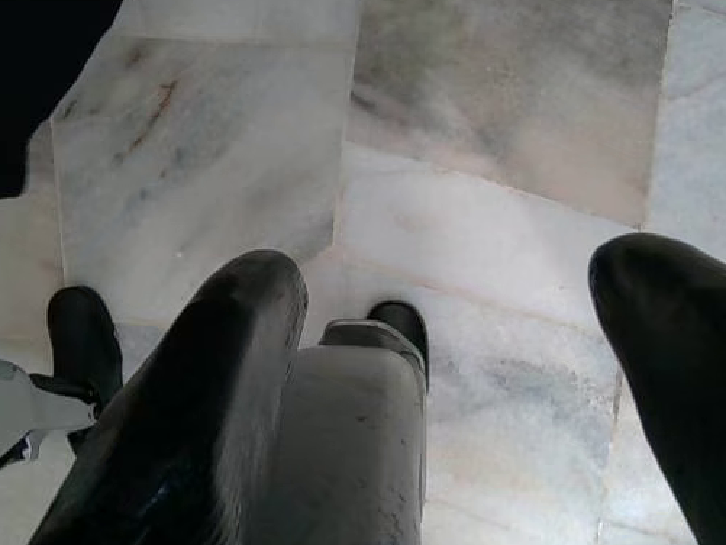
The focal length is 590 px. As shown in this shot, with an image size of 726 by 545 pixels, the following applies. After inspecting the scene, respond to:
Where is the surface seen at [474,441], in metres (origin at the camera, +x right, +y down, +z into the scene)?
(0.114, 0.172, 0.608)

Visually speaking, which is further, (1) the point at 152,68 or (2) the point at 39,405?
(1) the point at 152,68

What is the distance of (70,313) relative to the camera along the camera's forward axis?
61.3 centimetres

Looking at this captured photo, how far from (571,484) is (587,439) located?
49 millimetres

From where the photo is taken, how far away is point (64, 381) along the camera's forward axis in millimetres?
530

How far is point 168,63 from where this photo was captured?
616 millimetres

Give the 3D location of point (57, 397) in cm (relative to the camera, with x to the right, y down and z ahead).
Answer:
(-26.1, 10.7, 49.9)

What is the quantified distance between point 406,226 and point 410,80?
0.150 metres

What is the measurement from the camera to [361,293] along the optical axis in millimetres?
609

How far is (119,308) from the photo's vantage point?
635 mm

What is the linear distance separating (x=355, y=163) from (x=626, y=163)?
27.0 centimetres

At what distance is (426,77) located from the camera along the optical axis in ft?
1.938

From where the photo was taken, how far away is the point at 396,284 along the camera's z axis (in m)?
0.605

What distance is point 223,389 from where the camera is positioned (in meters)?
0.062

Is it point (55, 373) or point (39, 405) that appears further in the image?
point (55, 373)

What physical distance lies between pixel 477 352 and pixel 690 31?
0.380m

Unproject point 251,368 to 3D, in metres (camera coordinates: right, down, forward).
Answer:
(-0.013, 0.011, 0.069)

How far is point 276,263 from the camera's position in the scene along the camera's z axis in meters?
0.094

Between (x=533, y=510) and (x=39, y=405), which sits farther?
(x=533, y=510)

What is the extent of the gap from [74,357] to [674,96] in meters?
0.659

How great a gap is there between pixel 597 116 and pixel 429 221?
0.195 metres
